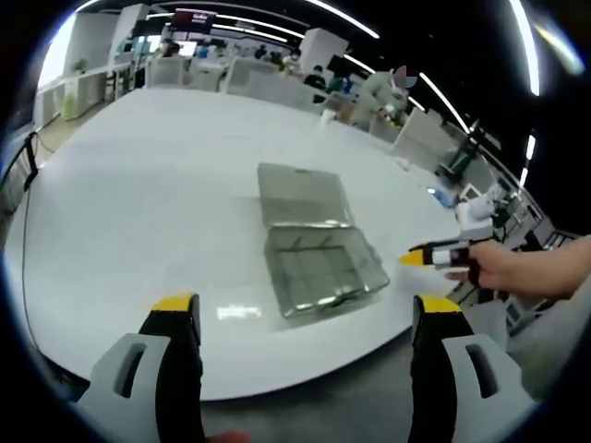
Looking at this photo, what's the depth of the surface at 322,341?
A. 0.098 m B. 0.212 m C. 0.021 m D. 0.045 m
B

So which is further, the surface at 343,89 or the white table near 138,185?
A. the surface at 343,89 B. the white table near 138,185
A

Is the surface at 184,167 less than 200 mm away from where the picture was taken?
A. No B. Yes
A

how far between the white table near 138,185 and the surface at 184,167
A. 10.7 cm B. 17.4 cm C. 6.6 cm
A

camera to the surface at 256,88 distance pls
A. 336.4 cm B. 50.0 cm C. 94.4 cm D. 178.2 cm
C

